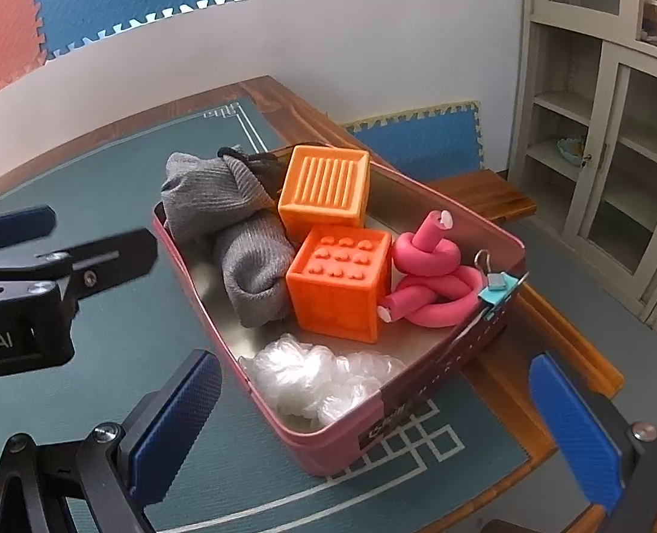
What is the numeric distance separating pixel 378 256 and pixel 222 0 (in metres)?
0.877

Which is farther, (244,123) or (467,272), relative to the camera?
(244,123)

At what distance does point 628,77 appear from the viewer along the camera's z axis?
2.400ft

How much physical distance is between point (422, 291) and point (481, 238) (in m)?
0.054

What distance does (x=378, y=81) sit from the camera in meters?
0.998

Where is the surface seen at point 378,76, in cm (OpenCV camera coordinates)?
(13.6, -56.6, 98.7)

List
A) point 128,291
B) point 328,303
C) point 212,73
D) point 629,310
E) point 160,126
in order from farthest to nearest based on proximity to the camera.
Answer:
point 629,310 → point 212,73 → point 160,126 → point 128,291 → point 328,303

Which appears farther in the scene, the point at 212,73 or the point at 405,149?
the point at 405,149

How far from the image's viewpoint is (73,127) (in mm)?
748

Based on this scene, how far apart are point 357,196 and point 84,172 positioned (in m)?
0.572

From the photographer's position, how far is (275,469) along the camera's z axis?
0.591 feet

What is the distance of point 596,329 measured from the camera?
0.999 metres

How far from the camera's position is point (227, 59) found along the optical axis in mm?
814

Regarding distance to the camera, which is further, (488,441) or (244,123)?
(244,123)

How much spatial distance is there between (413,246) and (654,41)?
122.9 centimetres

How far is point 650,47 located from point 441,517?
3.970ft

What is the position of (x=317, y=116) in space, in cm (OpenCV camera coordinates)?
(-2.1, -24.4, 56.8)

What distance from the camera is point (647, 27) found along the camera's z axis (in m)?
0.617

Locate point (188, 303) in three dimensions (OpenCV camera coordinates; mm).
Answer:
(-113, 31, 282)

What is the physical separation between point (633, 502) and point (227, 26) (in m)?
1.014

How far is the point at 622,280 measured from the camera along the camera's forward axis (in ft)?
3.366

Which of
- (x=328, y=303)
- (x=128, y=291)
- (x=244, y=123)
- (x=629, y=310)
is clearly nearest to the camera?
(x=328, y=303)

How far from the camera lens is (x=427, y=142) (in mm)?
1150
